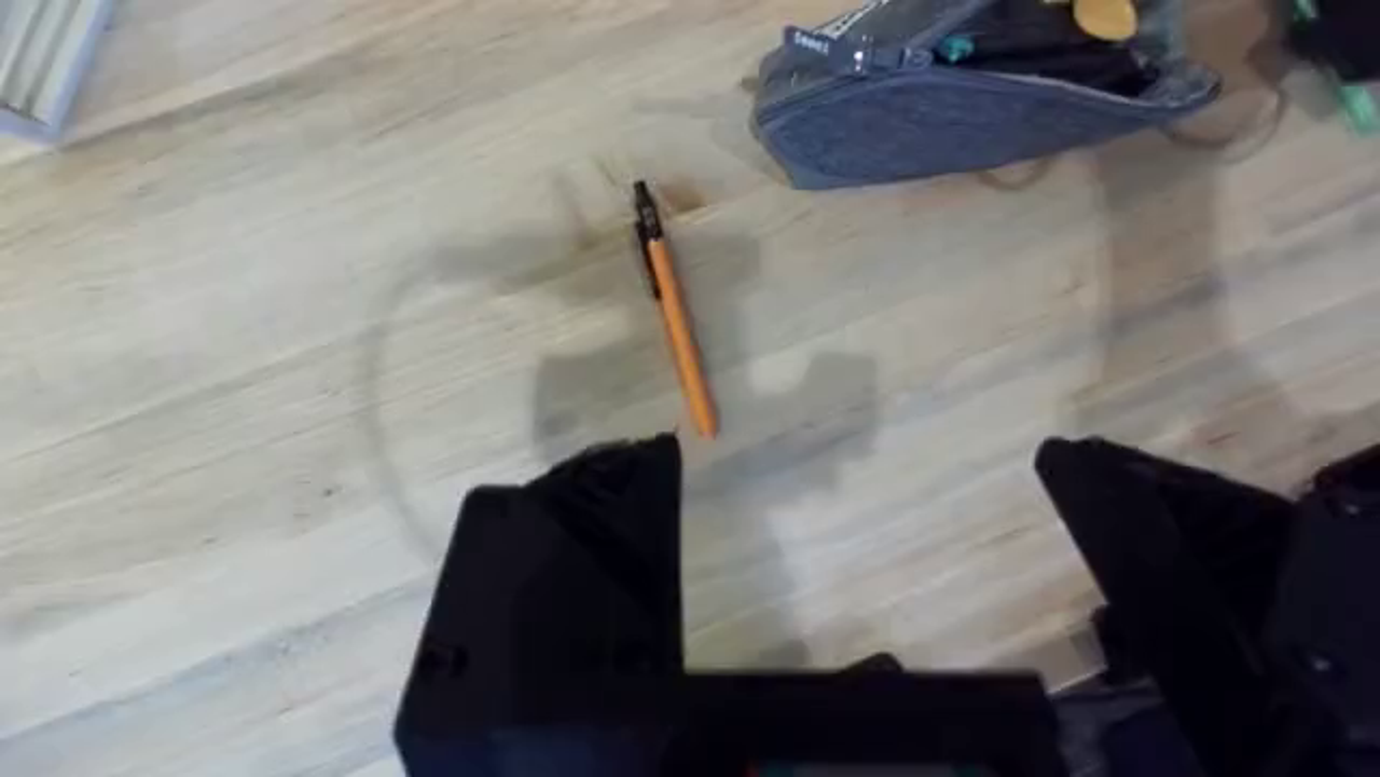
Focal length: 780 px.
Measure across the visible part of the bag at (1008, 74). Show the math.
Physical size ≈ 24.0 cm
Edge pixels: (753, 108), (1183, 52)
Size in the image = sqrt((1183 - 753)^2 + (108 - 52)^2) = 434 px
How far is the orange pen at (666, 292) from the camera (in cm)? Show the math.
Physical size ≈ 14.7 cm
Edge pixels: (635, 182), (708, 437)
Size in the image = sqrt((708 - 635)^2 + (437 - 182)^2) = 265 px
Distance from the camera = focal length * physical size / size in the image = 780 * 14.7 / 265 = 43.3 cm
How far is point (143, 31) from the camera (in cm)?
39.7
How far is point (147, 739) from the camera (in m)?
0.431
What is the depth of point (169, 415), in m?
0.416
